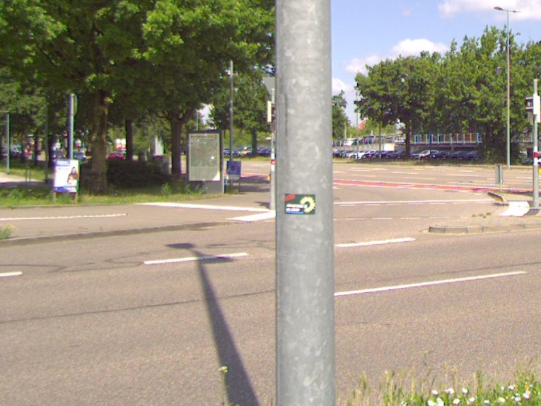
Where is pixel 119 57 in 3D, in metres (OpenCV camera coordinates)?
(-5.50, -5.23, 26.94)

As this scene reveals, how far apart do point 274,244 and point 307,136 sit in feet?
28.6

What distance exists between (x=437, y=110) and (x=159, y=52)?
43234 mm

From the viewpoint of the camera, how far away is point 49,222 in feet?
47.3

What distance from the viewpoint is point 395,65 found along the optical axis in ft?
228

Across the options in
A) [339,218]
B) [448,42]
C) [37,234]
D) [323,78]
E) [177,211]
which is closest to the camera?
[323,78]

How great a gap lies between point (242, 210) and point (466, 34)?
184 ft

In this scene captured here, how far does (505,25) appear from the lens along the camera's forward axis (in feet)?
199

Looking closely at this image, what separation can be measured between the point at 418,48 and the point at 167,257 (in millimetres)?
66873

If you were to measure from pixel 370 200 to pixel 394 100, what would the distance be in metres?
52.8

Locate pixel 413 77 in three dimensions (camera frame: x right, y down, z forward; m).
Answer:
(15.44, -13.05, 73.63)

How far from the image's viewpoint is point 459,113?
61101 mm

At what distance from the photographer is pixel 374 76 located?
2981 inches

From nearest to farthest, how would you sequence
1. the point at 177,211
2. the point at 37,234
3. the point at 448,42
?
1. the point at 37,234
2. the point at 177,211
3. the point at 448,42

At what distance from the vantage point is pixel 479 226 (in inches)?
474

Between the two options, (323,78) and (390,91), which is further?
(390,91)

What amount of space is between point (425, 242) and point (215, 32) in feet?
52.3

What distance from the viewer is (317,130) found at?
2.15 metres

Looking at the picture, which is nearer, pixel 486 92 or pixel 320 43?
pixel 320 43

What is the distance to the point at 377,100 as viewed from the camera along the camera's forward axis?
231ft

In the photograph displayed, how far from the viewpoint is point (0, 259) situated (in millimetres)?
10208

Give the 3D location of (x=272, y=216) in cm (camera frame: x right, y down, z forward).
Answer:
(10, 29, 1665)
